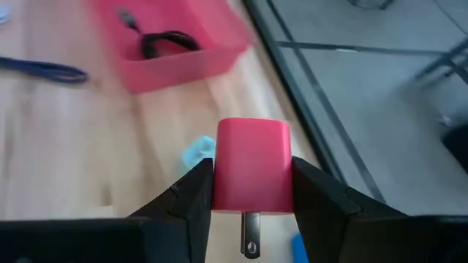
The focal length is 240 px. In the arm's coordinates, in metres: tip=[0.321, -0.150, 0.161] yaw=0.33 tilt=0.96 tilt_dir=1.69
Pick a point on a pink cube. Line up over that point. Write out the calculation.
Pink cube: at (251, 164)
Going straight down, the gripper lands at: (256, 172)
Error right in the picture ≈ -0.008 m
Error up in the picture ≈ -0.004 m
Picture right, in the arm's axes = (cos(yaw), sin(yaw)) = (cos(0.33), sin(0.33)) = (0.946, 0.324)
Picture up, in the arm's axes = (-sin(yaw), cos(yaw)) = (-0.324, 0.946)
Move = error right * picture right + error up * picture up = -0.008 * (0.946, 0.324) + (-0.004) * (-0.324, 0.946) = (-0.006, -0.006) m
New position = tip + move = (0.321, -0.150) + (-0.006, -0.006) = (0.315, -0.156) m
Length of the move = sqrt((-0.006)^2 + (-0.006)^2) = 0.008 m
Lined up already (within 0.02 m)? 0.008 < 0.02, so yes
